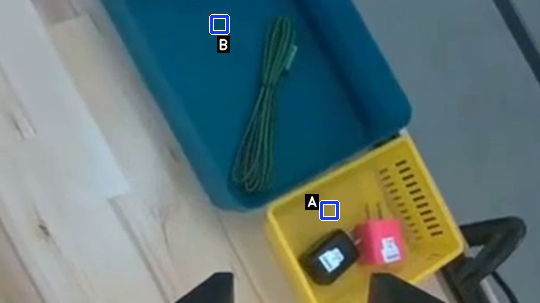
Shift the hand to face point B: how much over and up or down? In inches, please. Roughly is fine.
Left by 2 inches, up by 2 inches
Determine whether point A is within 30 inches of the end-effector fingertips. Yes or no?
Yes
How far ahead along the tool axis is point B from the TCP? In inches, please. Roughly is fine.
16 inches
